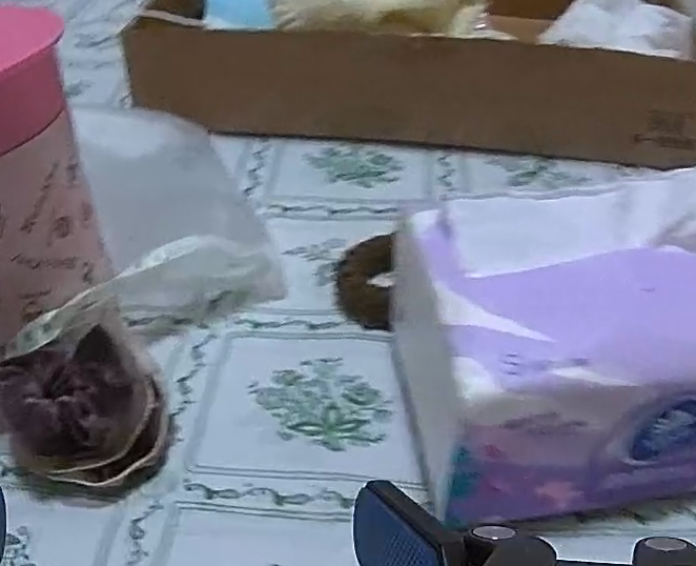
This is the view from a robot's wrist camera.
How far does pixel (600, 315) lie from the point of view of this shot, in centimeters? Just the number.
21.7
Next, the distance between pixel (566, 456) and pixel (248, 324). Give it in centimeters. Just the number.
14.8
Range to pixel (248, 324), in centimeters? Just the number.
31.7
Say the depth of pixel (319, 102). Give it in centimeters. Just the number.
41.9
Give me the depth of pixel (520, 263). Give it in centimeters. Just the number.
23.2
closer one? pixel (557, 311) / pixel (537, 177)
pixel (557, 311)
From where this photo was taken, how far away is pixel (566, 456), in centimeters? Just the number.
21.6
